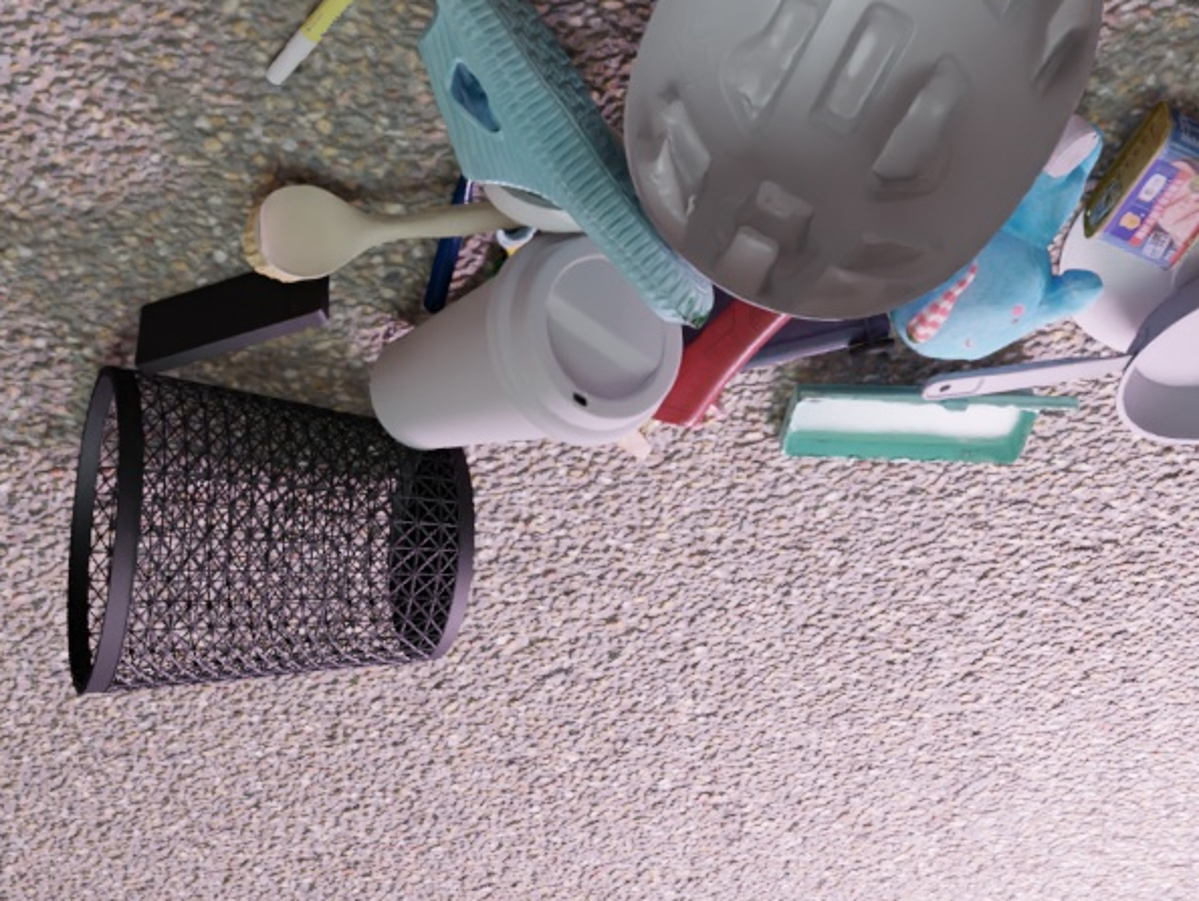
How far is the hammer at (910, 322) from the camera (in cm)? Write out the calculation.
Opposite edges: (656, 418), (1086, 183)
Real size across the line of sight ≈ 29.9 cm
Apparent size = √((1086 - 656)² + (418 - 183)²) = 490 px
Focal length ≈ 1850 px
Depth = focal length × real size / apparent size = 1850 × 29.9 / 490 = 112.9 cm
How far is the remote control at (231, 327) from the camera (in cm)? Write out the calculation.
Opposite edges: (136, 344), (330, 284)
Real size across the line of sight ≈ 13.3 cm
Apparent size = √((330 - 136)² + (344 - 284)²) = 203 px
Depth = focal length × real size / apparent size = 1850 × 13.3 / 203 = 121.2 cm
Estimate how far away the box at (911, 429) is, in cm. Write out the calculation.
Opposite edges: (789, 399), (1073, 408)
Real size across the line of sight ≈ 20.6 cm
Apparent size = √((1073 - 789)² + (408 - 399)²) = 284 px
Depth = focal length × real size / apparent size = 1850 × 20.6 / 284 = 134.2 cm
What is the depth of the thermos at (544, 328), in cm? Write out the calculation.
Opposite edges: (372, 365), (679, 365)
Real size across the line of sight ≈ 19.6 cm
Apparent size = 679 - 372 = 307 px
Depth = focal length × real size / apparent size = 1850 × 19.6 / 307 = 118.1 cm
